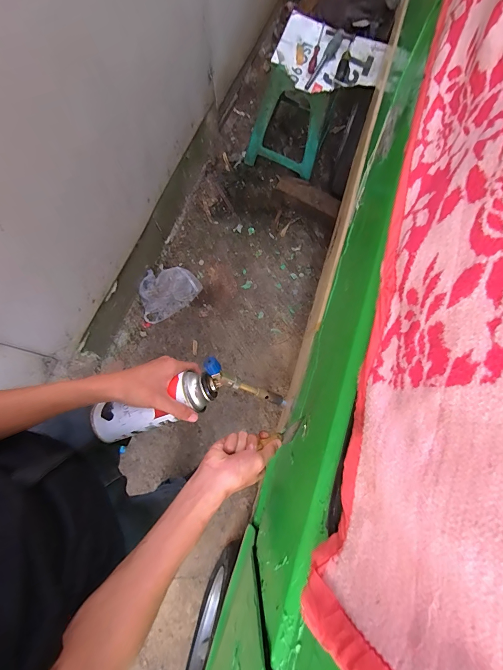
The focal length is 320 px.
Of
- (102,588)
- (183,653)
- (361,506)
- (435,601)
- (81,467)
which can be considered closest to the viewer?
(435,601)

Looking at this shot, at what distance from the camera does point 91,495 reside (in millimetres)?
426

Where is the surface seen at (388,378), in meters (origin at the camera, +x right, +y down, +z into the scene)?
(0.137, 0.044, 0.318)

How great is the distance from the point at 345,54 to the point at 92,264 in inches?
42.87

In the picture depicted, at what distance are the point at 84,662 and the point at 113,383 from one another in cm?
28.0

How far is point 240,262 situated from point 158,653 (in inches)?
59.59

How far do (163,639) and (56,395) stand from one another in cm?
124.7

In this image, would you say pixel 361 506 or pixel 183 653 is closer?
pixel 361 506

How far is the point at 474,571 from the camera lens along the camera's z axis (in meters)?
0.173

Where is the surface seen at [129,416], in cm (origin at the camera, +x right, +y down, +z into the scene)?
(-17.5, 11.7, 45.4)

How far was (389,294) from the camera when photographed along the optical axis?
0.370 metres

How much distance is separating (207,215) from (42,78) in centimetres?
89.4

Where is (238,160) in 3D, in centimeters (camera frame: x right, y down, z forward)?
(-6.3, -82.2, 149.2)

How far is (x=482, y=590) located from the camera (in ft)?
0.546

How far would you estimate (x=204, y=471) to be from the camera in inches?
16.80

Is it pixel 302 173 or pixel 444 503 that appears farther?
pixel 302 173

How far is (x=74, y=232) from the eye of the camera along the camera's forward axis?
0.872 metres

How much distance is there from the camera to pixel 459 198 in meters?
0.306

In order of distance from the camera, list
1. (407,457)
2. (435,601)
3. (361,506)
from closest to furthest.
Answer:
(435,601) < (407,457) < (361,506)

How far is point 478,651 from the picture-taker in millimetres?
164

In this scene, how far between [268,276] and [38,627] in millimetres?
1275

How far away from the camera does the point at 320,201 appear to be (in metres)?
1.382

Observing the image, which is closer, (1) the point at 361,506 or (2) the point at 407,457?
(2) the point at 407,457
